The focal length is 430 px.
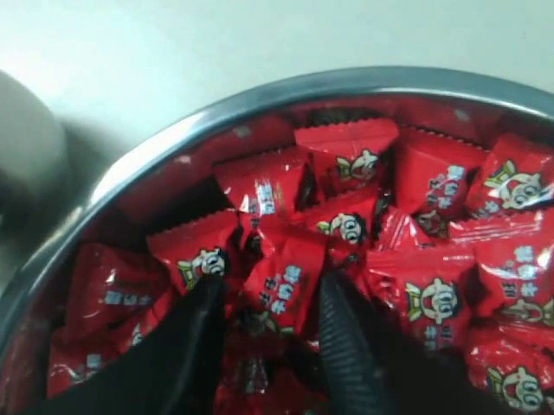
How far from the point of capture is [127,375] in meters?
0.069

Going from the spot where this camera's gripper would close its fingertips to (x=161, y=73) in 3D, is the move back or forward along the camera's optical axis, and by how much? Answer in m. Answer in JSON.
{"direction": "forward", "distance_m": 0.044}

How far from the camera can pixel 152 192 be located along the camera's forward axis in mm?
127

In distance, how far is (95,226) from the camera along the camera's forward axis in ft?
0.400

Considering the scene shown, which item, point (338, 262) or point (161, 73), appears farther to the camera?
point (161, 73)

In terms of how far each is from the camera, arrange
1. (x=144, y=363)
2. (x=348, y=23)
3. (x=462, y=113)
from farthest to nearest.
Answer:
(x=348, y=23) → (x=462, y=113) → (x=144, y=363)

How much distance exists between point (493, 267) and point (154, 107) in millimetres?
127

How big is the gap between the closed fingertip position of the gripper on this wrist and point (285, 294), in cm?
0.5

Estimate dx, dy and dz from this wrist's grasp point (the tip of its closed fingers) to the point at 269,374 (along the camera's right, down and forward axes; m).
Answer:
(-0.001, 0.022, 0.006)

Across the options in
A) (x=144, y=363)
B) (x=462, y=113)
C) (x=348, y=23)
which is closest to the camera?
(x=144, y=363)

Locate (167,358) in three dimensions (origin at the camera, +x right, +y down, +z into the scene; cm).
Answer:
(-1.9, 2.9, 7.4)

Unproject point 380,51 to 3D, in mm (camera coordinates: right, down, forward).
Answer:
(38, -51, 157)

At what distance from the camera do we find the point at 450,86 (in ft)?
0.376

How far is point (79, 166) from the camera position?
162 mm

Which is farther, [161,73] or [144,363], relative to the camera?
[161,73]

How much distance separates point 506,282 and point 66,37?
0.177 meters

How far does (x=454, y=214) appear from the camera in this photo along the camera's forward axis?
13.0 centimetres

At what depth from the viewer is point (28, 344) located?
12.1 centimetres

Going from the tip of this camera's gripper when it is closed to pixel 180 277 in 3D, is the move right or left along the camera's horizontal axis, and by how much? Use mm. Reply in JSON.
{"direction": "left", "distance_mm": 29}

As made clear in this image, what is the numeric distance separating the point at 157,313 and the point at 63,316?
2.7cm

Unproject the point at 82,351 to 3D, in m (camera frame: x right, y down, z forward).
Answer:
(-0.058, 0.049, 0.130)

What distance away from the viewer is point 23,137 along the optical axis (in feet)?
0.405

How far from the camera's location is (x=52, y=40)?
0.171m

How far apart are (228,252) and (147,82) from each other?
3.01 inches

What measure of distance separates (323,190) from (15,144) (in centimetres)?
8.9

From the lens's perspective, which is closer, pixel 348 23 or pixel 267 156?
pixel 267 156

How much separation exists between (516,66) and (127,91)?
0.465 feet
